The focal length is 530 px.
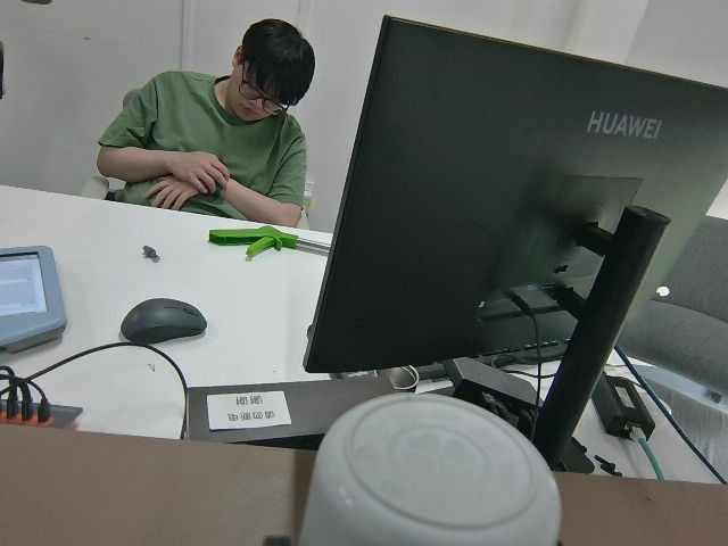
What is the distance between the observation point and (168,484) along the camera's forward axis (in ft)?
1.323

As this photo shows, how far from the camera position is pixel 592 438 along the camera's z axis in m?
0.696

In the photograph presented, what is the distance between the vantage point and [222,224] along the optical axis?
104.7cm

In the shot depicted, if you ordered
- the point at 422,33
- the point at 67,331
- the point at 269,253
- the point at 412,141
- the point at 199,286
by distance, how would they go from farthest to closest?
the point at 269,253 → the point at 199,286 → the point at 67,331 → the point at 412,141 → the point at 422,33

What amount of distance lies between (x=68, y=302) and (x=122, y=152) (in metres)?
0.726

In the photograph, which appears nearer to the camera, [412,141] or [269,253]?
[412,141]

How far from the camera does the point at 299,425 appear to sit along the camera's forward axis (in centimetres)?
52.9

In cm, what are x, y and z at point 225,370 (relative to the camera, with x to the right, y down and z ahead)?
(-18.1, 12.9, 68.4)

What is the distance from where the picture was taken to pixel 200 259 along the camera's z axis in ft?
2.990

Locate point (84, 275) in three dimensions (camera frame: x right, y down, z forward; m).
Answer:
(-0.429, 0.007, 0.804)

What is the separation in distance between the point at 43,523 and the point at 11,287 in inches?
17.63

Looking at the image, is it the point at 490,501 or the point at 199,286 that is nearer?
the point at 490,501

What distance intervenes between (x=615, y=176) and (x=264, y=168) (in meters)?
1.070

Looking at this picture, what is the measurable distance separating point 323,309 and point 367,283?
4.5 cm

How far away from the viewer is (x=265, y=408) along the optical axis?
0.541m

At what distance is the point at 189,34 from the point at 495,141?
1929mm

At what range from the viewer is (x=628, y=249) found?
1.559ft

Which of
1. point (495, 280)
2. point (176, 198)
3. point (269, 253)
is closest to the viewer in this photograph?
point (495, 280)

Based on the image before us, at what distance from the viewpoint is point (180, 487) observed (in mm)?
402

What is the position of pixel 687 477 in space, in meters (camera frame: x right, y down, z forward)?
(0.412, 0.264, 0.670)

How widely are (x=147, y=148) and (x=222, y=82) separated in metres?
0.273

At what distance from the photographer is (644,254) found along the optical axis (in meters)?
0.471

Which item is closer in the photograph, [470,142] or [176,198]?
[470,142]
